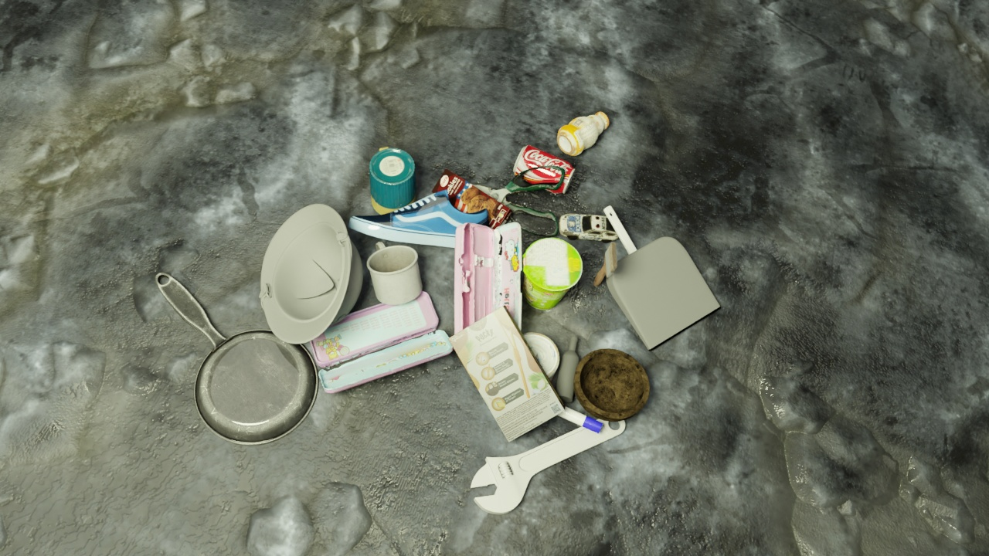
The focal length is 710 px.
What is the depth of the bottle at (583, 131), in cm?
138.2
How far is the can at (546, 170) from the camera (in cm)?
132.8
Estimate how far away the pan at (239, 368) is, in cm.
112.8
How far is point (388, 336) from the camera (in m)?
1.125
